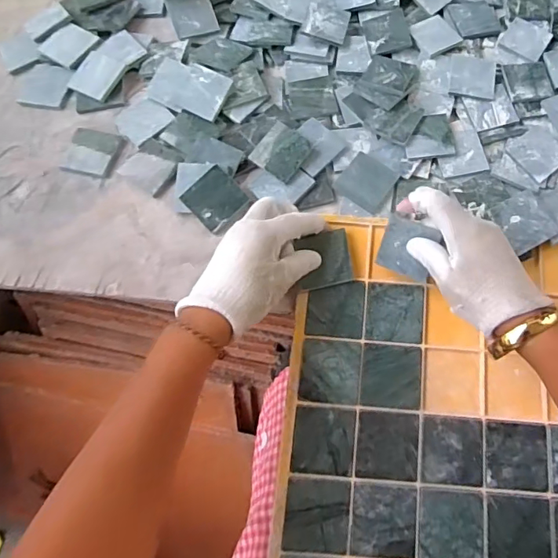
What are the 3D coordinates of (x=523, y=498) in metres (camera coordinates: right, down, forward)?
(0.196, 0.169, 0.390)

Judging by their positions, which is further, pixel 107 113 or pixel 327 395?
pixel 107 113

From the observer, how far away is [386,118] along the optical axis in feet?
1.491

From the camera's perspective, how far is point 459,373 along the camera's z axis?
1.351 feet

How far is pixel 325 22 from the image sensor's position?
19.31 inches

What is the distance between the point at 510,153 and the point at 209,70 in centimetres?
32.5

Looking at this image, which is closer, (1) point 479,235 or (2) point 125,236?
(1) point 479,235

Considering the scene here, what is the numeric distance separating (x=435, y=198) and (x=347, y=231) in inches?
4.02

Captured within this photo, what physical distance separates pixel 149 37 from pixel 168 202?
20.9cm

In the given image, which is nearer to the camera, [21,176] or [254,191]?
[254,191]

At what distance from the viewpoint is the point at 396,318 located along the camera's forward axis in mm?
423

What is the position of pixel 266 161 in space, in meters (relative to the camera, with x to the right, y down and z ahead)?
(-0.010, -0.121, 0.477)

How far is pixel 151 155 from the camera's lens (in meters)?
0.511

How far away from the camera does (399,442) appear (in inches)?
16.25

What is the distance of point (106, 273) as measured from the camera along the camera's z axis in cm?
49.5

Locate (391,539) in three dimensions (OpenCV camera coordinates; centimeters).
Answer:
(9.1, 19.3, 40.5)

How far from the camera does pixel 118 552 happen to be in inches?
12.24

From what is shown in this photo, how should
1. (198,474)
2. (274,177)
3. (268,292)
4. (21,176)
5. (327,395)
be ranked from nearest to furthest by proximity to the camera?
(268,292), (327,395), (274,177), (21,176), (198,474)

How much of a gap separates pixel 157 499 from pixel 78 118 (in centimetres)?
39.0

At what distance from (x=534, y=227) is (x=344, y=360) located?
20.3 centimetres

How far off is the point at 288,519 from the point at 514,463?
183 millimetres

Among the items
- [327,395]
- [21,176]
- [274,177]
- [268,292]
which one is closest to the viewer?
[268,292]

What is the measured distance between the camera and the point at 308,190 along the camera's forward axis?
18.30 inches
